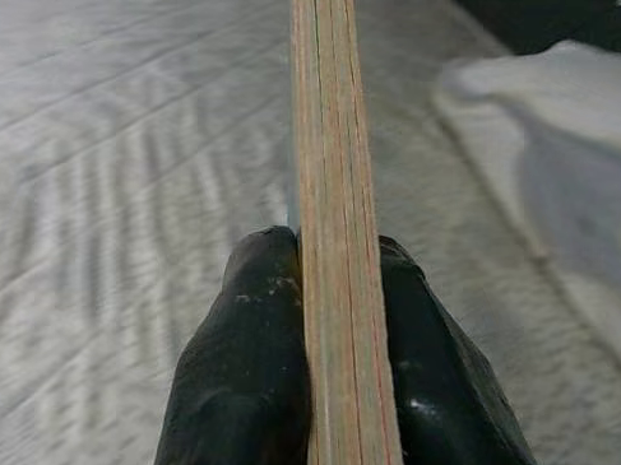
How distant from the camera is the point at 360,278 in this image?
0.218 feet

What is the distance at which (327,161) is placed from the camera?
0.077 m

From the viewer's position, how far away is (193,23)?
86.8 centimetres

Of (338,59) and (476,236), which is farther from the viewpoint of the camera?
(476,236)

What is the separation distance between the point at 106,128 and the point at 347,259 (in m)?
0.629

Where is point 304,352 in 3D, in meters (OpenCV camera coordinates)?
(-0.001, 0.015, 0.065)

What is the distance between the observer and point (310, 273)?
67 mm

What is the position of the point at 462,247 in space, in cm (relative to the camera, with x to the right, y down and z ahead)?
(17.4, 1.8, 60.9)

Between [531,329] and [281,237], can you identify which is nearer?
[281,237]

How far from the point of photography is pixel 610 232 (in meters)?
0.523

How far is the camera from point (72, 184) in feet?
1.795

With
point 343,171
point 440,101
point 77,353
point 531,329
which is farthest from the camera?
point 440,101

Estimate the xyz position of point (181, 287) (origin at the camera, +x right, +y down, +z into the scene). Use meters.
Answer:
(-0.120, 0.051, 0.480)

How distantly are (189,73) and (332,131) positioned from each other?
28.88 inches

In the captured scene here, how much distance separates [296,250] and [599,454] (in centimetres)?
48.5

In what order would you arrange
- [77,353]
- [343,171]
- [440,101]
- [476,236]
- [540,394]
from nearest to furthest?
[343,171] → [77,353] → [540,394] → [476,236] → [440,101]

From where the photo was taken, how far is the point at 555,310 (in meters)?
0.575

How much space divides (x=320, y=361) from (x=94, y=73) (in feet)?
2.462

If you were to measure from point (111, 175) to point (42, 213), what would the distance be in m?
0.089

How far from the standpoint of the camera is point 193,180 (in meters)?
0.590

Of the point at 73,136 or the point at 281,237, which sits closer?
the point at 281,237

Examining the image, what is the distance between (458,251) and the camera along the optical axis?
1.981ft
